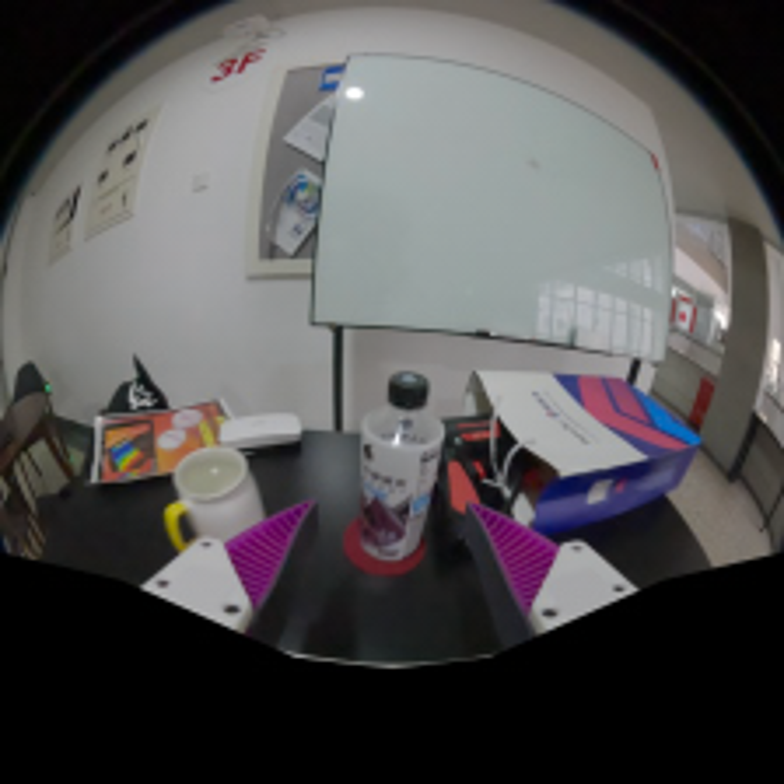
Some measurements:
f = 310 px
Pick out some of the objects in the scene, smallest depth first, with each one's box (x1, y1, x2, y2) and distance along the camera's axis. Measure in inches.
1. clear plastic bottle: [360, 371, 444, 560], 8.5 in
2. white mug: [164, 448, 266, 550], 9.8 in
3. red round coaster: [343, 518, 427, 578], 11.8 in
4. blue cardboard box: [466, 371, 700, 536], 12.6 in
5. red black tool: [441, 416, 504, 539], 15.0 in
6. white case: [220, 413, 301, 448], 17.3 in
7. whiteboard: [312, 56, 672, 360], 24.4 in

